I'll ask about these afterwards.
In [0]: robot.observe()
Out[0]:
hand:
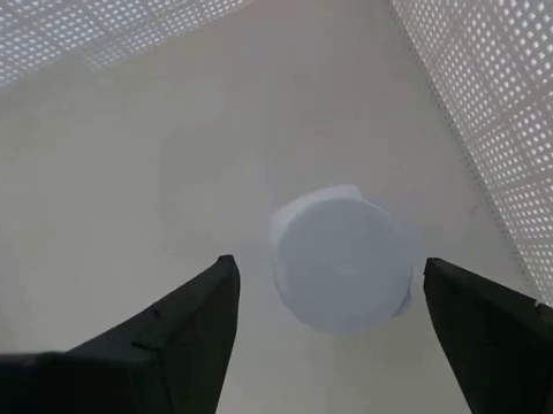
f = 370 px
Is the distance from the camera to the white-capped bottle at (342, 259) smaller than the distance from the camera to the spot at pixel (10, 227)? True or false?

true

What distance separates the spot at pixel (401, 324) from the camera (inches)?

7.0in

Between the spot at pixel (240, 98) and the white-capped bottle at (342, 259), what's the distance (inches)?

4.8in

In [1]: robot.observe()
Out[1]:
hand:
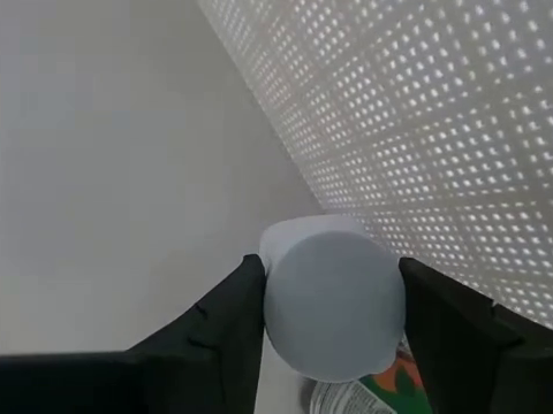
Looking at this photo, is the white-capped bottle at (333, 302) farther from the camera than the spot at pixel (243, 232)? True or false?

false

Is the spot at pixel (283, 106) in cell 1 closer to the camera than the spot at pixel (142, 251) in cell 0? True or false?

true

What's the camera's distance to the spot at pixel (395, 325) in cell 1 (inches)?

3.8in

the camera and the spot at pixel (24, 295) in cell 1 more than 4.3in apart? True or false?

true

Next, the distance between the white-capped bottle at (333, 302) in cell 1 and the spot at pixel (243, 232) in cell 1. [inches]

3.7in

